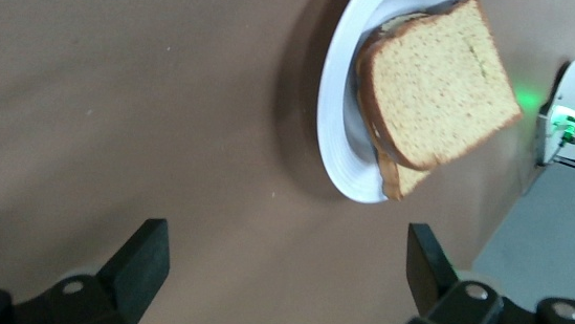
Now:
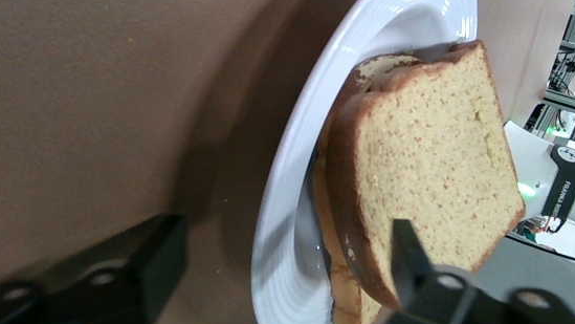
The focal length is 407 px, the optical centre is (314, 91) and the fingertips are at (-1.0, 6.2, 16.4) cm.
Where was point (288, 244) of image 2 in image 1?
[340, 130]
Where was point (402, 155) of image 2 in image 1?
[406, 75]
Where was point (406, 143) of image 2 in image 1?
[409, 68]
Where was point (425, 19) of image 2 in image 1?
out of view
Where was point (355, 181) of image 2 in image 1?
[373, 91]
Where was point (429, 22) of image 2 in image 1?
out of view
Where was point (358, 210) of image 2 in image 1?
[377, 107]
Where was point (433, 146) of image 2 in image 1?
[430, 69]
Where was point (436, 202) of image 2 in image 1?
[434, 104]
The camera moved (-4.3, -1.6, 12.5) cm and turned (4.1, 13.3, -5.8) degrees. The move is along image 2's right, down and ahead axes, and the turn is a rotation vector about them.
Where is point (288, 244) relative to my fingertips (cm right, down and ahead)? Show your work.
In image 1: (340, 130)
Lens distortion: small
With the camera's turn undone = (340, 130) rotated by (-4.1, -13.3, 5.8) degrees = (239, 158)
Parallax in y = 158 − 244 = -86 px
Pixels from centre = 158 − 91 = 67 px
Depth = (focal length × move down − pixels from centre × move ahead) ÷ parallax = (407 × (-1.6) − 67 × 12.5) ÷ (-86) = (-651.2 − 837.5) ÷ (-86) = -1488.7 ÷ (-86) = 17.3 cm
Right of the camera = (x − centre x) × depth ÷ focal length = (288 − 314) × 17.3 ÷ 407 = -1.1 cm
Down from the camera = (y − centre y) × depth ÷ focal length = (244 − 91) × 17.3 ÷ 407 = 6.5 cm
From the fingertips = (right, down, depth) − fingertips = (-1.1, 6.5, 17.3) − (-1.0, 6.2, 16.4) = (-0.1, 0.3, 0.9) cm
Between the fingers? maybe
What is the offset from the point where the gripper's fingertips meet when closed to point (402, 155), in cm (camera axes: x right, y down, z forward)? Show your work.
In image 1: (406, 75)
Lens distortion: small
With the camera's turn undone = (406, 75) rotated by (-4.1, -13.3, 5.8) degrees = (310, 109)
Parallax in x = 310 − 402 = -92 px
Pixels from centre = 310 − 314 = -4 px
Depth = (focal length × move right − pixels from centre × move ahead) ÷ parallax = (407 × (-4.3) − (-4) × 12.5) ÷ (-92) = (-1750.1 − (-50)) ÷ (-92) = -1700.1 ÷ (-92) = 18.5 cm
Right of the camera = (x − centre x) × depth ÷ focal length = (402 − 314) × 18.5 ÷ 407 = 4.0 cm
Down from the camera = (y − centre y) × depth ÷ focal length = (155 − 91) × 18.5 ÷ 407 = 2.9 cm
From the fingertips = (right, down, depth) − fingertips = (4.0, 2.9, 18.5) − (-1.0, 6.2, 16.4) = (5.0, -3.3, 2.1) cm
Between the fingers? no
